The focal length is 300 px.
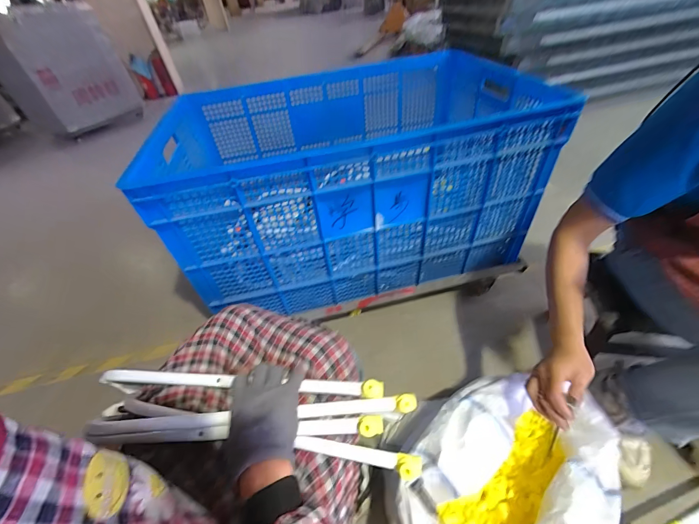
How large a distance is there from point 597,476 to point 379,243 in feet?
2.06

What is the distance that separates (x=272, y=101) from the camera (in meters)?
1.05

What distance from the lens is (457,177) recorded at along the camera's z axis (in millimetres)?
741

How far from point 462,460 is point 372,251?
1.713ft

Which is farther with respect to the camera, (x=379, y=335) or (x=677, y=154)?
(x=379, y=335)

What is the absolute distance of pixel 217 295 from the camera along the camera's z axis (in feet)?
2.68

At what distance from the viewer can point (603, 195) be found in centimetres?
53.1

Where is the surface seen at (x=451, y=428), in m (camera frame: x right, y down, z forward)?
(0.182, 0.300, 0.534)

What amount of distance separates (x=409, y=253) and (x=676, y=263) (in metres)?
0.55

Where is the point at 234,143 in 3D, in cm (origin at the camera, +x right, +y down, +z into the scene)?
(-44.4, -45.5, 113.5)

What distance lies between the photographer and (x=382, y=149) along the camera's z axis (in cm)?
62.7

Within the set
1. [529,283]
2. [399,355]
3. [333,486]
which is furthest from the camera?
[529,283]

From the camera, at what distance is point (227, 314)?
49.4 centimetres

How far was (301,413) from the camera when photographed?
385 mm

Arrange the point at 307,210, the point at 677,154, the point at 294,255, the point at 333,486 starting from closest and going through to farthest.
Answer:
the point at 333,486, the point at 677,154, the point at 307,210, the point at 294,255

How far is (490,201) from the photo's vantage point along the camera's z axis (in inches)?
32.65

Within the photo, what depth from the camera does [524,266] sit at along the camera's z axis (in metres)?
1.06

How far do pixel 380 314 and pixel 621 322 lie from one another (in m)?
0.63

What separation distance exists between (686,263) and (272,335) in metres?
0.77

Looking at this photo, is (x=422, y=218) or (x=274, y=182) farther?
(x=422, y=218)

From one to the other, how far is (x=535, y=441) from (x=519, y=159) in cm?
66.7

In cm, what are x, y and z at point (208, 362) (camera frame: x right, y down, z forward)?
(-21.3, 15.1, 44.7)

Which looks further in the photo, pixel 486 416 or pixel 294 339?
pixel 486 416
